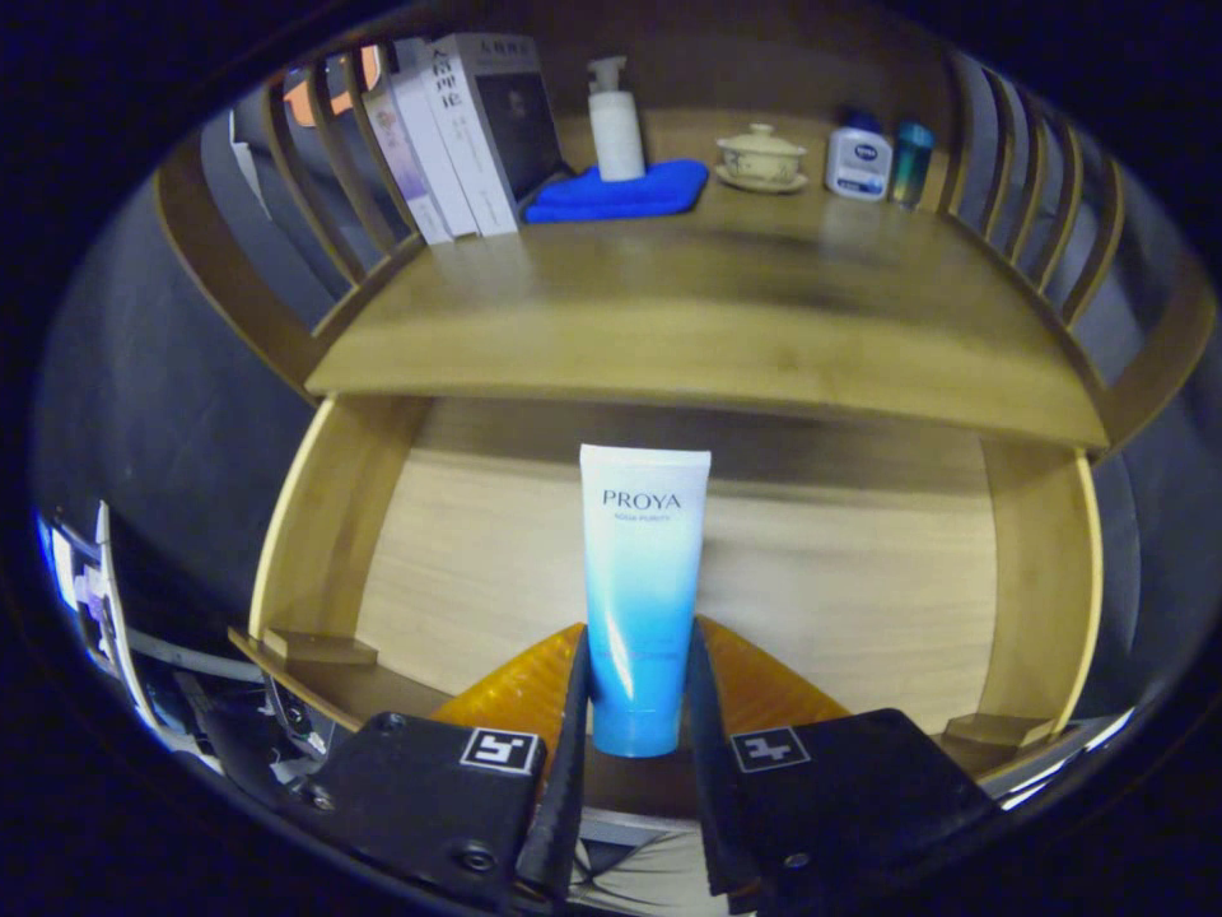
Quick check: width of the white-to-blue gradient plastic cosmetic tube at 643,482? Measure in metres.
0.033 metres.

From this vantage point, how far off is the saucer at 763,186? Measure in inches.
10.6 inches.

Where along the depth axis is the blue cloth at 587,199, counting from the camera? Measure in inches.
10.3 inches.

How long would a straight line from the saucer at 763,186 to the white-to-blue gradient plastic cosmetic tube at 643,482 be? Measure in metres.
0.345 metres.

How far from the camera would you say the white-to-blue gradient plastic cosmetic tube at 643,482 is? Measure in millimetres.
115 millimetres.

